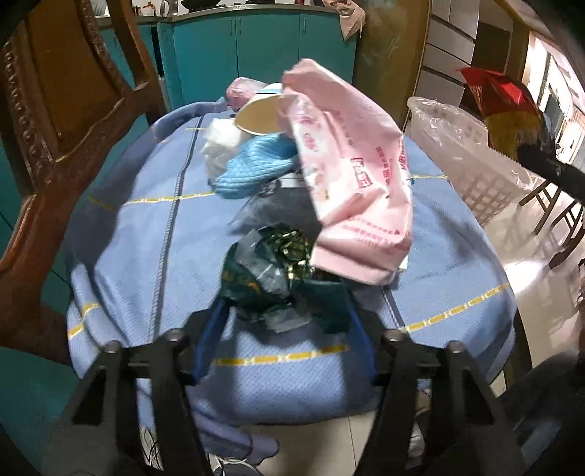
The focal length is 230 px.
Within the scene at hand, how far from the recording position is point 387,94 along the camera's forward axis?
101.2 cm

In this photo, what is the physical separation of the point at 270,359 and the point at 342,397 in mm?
52

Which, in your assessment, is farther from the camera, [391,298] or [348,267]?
[391,298]

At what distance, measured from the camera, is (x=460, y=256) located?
0.156 metres

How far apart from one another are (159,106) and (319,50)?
1454 millimetres

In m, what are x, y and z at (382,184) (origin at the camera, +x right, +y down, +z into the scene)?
(0.051, -0.026, 0.107)

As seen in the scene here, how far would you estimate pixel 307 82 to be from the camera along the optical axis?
0.385 ft

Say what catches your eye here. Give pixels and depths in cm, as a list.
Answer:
- tipped paper cup (259,117): 16.3 cm
- large pink plastic pack (351,175): 11.1 cm
- light blue cloth (252,172): 14.7 cm

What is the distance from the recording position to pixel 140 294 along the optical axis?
0.144 m

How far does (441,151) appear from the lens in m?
0.236

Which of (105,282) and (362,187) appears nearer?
(362,187)

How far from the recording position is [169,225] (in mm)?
191

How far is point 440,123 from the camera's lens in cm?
22.3

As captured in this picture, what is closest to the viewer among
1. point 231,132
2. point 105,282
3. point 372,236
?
point 372,236

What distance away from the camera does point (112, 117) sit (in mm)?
172

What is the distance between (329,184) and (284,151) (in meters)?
0.053

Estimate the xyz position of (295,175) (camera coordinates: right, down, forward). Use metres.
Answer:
(0.008, -0.039, 0.144)

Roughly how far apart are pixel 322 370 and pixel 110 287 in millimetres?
167
